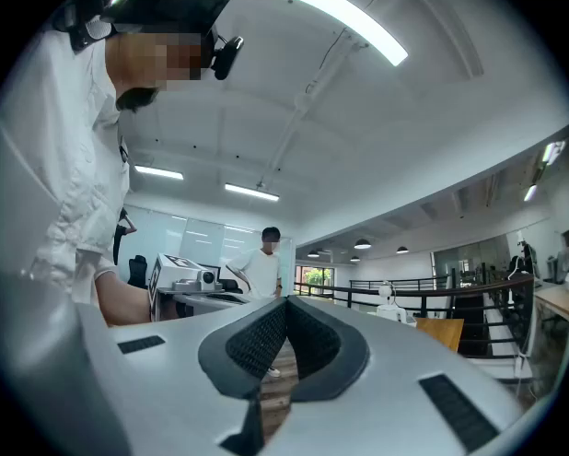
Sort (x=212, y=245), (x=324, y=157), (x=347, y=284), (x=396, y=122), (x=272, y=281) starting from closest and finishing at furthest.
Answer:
1. (x=272, y=281)
2. (x=396, y=122)
3. (x=324, y=157)
4. (x=212, y=245)
5. (x=347, y=284)

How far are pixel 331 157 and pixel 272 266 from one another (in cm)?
275.3

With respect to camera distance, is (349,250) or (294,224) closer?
(294,224)

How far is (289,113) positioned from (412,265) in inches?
283.54

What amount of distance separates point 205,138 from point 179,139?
0.671 m

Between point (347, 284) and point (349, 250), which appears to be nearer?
point (349, 250)

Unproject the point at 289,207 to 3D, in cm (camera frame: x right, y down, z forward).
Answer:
(16.5, -66.3, 451.4)

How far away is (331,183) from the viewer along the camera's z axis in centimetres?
323.9

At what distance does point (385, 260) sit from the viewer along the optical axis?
605.8 centimetres

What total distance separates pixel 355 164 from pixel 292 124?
150.0 cm

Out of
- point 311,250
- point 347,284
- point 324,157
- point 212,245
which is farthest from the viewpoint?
point 347,284

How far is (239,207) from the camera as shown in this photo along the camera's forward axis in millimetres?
3913

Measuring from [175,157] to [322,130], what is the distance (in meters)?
3.415

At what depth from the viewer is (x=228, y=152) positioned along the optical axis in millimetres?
2888

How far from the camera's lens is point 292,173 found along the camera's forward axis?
3513 millimetres

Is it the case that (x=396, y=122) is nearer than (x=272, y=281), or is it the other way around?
(x=272, y=281)

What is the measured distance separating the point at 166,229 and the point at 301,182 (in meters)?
3.886

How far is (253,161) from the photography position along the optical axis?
3.162m

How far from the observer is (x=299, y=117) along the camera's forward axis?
206.7 cm

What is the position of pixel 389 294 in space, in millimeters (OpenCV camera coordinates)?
(1013, 647, 1090)

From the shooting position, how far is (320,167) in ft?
10.567

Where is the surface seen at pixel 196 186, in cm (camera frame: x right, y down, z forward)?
(-253.0, -119.0, 355.4)

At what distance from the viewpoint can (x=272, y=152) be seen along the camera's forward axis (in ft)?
9.515
